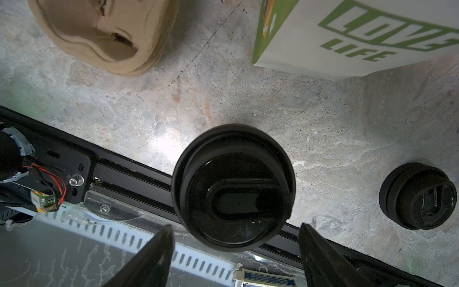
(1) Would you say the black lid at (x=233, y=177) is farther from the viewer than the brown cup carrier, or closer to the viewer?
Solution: Closer
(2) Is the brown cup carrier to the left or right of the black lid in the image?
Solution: Left
